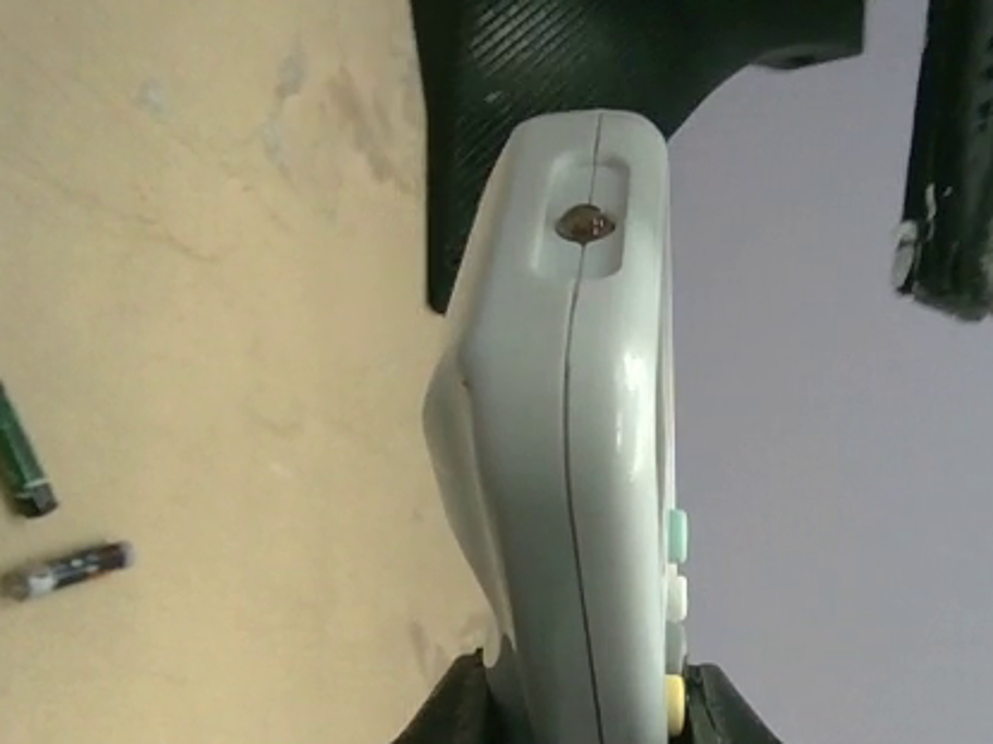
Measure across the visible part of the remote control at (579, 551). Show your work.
Actual span ~ 1.7 cm
Edges: (467, 555), (671, 548)
Span in the image = sqrt((671 - 467)**2 + (555 - 548)**2) = 204 px
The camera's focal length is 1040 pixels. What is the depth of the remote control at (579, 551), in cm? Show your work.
Depth = focal length * actual span / span in the image = 1040 * 1.7 / 204 = 8.7 cm
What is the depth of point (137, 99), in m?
0.375
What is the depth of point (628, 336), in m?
0.080
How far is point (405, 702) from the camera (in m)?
0.505
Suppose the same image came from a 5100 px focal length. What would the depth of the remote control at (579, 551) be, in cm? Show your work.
Depth = focal length * actual span / span in the image = 5100 * 1.7 / 204 = 42.5 cm
